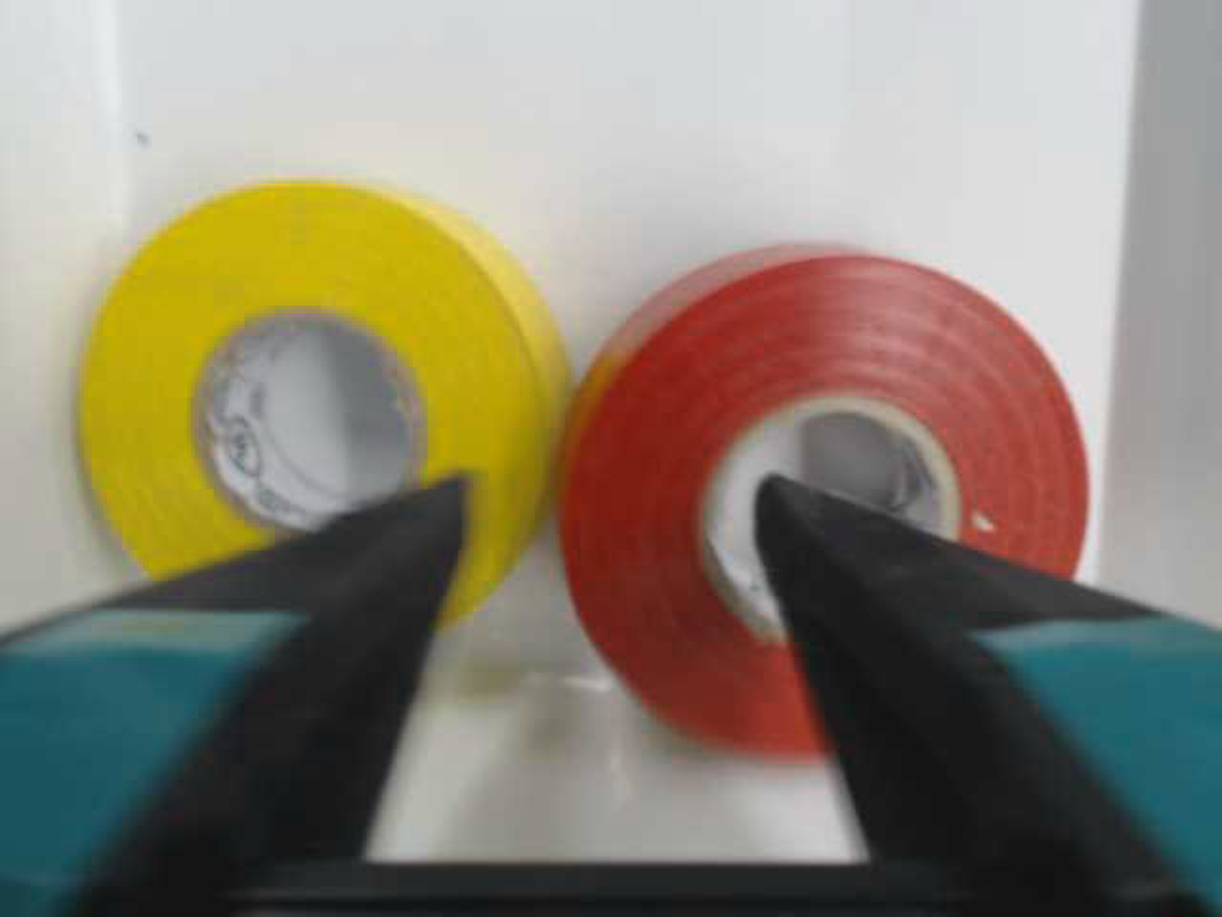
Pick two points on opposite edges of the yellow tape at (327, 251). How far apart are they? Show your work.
Real size ≈ 7.4 cm
Opposite edges: (82, 357), (560, 425)
Size in the image = √((560 - 82)² + (425 - 357)²) = 483 px
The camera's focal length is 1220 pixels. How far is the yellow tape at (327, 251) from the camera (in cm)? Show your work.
Distance from the camera = focal length × real size / size in the image = 1220 × 7.4 / 483 = 18.7 cm
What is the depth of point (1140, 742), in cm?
8.8
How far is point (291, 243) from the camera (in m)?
0.178
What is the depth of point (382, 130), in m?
0.192
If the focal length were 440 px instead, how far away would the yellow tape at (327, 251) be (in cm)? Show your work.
Distance from the camera = focal length × real size / size in the image = 440 × 7.4 / 483 = 6.7 cm
